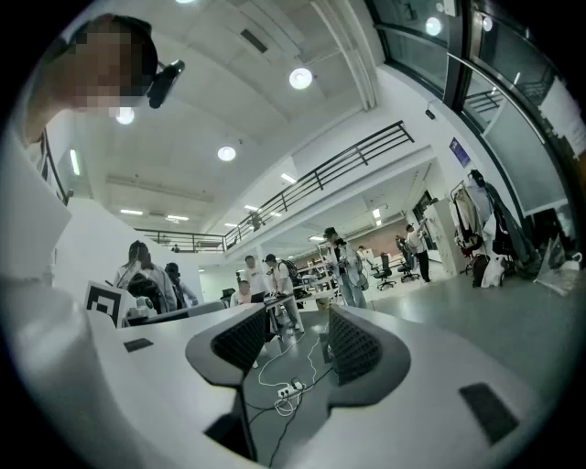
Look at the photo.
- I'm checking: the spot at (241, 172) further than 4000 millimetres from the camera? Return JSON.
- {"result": true}
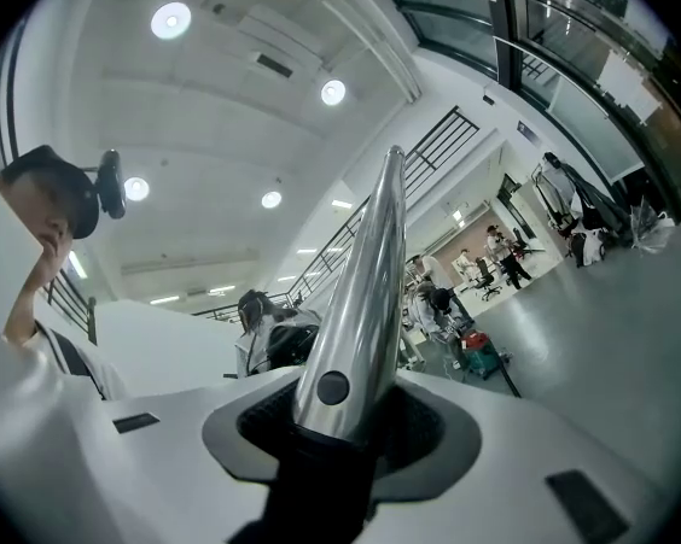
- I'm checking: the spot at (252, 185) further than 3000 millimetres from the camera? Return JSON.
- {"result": true}
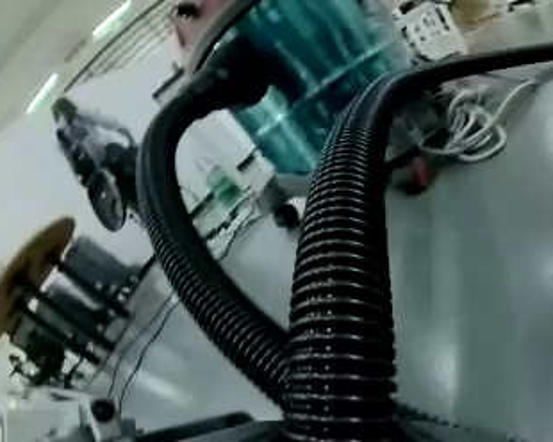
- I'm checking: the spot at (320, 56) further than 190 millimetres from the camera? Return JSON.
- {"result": true}
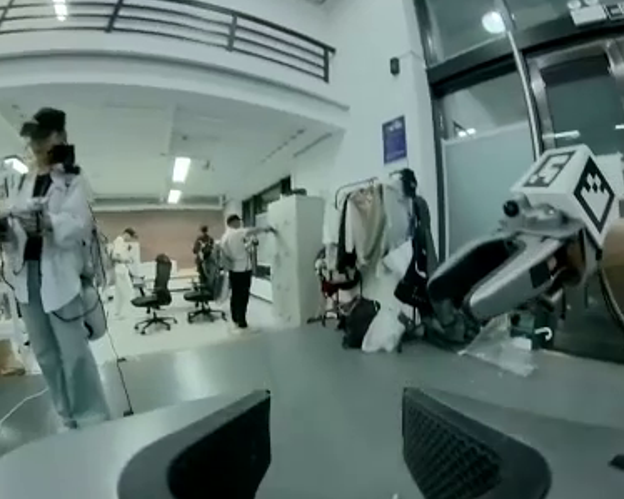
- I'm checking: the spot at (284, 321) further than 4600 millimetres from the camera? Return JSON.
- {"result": false}
